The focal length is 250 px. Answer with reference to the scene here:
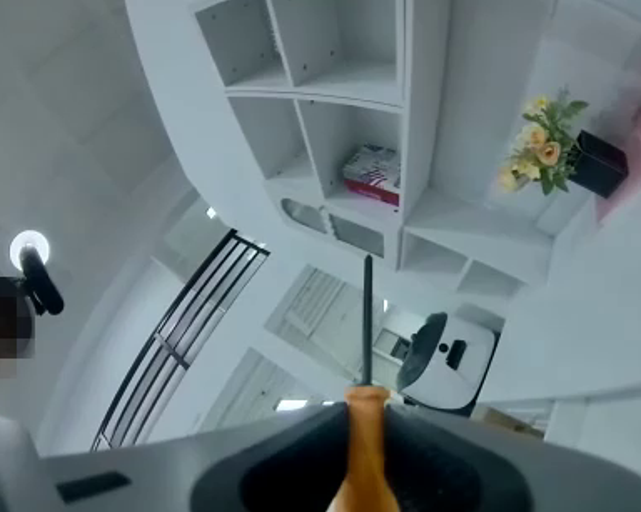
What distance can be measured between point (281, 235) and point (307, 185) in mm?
1324

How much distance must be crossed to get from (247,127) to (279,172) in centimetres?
25.5

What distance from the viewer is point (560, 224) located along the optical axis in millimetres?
611

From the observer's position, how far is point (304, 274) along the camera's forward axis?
267.8 cm

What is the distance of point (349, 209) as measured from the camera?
931 millimetres

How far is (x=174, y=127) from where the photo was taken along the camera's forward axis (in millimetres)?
1807

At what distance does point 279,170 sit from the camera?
116.0cm

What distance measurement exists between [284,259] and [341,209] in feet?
6.12

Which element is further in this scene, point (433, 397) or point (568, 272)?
point (433, 397)

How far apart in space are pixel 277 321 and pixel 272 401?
65.43 inches

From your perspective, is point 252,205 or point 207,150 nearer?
point 207,150

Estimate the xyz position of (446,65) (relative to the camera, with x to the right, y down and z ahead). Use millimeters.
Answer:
(310, -528, 552)

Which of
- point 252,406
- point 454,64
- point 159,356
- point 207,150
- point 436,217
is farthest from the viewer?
point 252,406

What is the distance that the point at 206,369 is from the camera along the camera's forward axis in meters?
2.28

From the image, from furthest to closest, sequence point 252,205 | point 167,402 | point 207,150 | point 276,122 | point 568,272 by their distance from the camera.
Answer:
point 167,402
point 252,205
point 207,150
point 276,122
point 568,272

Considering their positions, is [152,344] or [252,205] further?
[152,344]

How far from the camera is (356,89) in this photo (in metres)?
0.56

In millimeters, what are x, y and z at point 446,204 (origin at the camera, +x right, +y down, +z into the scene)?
(451, -200, 845)

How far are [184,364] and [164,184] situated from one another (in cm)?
283.5

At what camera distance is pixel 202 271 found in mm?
3196

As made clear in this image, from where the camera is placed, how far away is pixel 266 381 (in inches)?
126.60

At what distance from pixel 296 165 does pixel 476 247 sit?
84.2 centimetres

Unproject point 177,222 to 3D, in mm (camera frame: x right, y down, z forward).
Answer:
(-2381, -583, 4112)
